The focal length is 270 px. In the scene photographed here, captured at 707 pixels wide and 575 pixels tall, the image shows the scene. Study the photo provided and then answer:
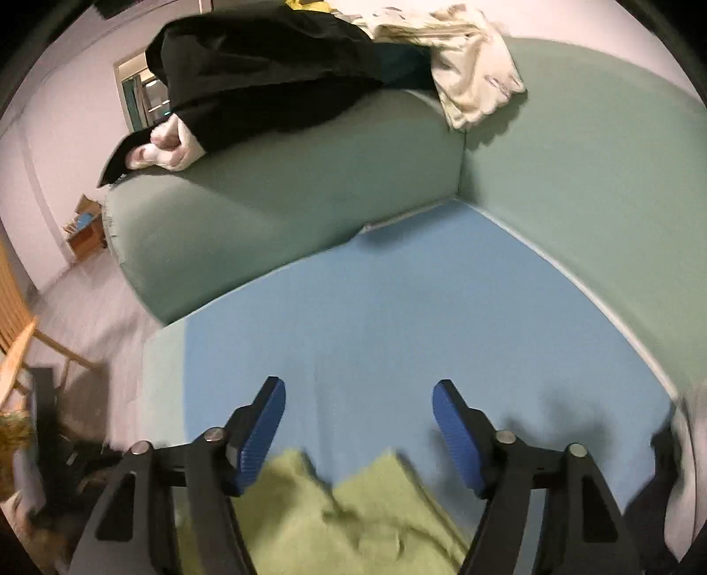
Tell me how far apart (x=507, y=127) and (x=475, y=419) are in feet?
1.505

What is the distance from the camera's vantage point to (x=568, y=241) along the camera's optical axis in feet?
1.034

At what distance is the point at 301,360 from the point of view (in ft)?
1.064

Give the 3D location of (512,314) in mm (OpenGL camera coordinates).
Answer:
(211, -15, -317)

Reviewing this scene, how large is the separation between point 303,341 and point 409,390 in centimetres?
14.7

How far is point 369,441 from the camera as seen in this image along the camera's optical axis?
9.69 inches

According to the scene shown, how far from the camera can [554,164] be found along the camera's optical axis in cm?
28.4

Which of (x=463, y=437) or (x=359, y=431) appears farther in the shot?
(x=359, y=431)

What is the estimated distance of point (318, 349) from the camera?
33.1cm

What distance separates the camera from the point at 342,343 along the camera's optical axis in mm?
331

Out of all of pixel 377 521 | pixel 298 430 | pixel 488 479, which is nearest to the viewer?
pixel 488 479

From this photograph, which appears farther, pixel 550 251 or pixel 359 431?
pixel 550 251

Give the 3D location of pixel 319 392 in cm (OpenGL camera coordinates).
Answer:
(-3.7, -9.9, -29.3)

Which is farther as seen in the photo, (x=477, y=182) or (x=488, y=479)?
(x=477, y=182)

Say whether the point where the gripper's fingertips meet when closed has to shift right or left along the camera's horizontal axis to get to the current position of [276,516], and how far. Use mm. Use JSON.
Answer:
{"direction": "left", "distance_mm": 76}

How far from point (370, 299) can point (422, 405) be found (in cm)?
16.1

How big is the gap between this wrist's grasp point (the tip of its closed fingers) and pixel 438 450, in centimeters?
16.5

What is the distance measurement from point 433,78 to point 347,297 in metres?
0.411

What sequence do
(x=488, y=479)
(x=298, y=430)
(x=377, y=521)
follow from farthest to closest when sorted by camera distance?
(x=298, y=430)
(x=377, y=521)
(x=488, y=479)

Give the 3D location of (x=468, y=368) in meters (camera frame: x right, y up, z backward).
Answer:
(0.129, -0.073, -0.280)

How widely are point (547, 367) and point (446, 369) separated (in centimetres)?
12.9

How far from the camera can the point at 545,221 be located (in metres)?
0.346

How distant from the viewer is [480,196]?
17.95 inches

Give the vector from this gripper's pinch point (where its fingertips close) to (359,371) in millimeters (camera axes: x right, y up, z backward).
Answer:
(6, -41, -173)

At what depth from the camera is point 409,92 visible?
33.9 centimetres

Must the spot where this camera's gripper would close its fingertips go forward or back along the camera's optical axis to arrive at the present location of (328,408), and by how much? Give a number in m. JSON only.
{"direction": "forward", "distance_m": 0.148}

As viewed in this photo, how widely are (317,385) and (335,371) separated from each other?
26mm
